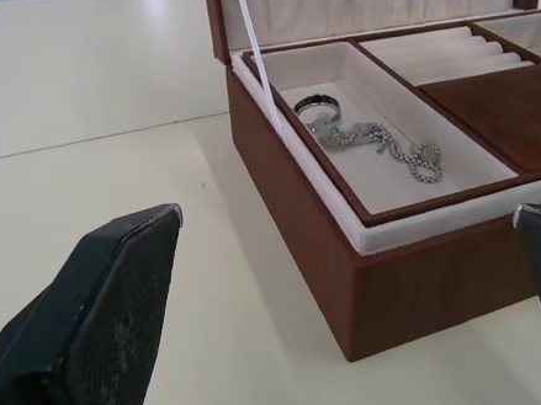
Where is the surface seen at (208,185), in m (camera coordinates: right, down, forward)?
(-0.034, -0.010, 0.277)

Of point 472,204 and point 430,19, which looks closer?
point 472,204

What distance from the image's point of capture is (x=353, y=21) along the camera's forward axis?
1.035 feet

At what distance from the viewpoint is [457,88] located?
9.09 inches

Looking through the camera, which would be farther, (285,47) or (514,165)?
(285,47)

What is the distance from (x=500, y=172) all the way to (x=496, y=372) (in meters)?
0.071

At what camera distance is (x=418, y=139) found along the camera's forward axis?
225 mm

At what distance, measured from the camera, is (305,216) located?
7.39 inches

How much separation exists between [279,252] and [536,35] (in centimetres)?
25.3

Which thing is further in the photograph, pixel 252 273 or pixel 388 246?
pixel 252 273

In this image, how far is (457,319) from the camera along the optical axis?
0.183 metres

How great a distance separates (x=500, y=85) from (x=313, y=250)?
0.430 ft

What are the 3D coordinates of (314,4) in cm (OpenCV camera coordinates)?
(2.8, -12.7, 30.4)

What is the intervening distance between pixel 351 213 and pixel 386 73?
0.403ft

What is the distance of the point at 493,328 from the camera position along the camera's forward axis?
0.601 feet

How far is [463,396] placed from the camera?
0.533 feet

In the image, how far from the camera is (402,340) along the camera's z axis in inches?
7.05
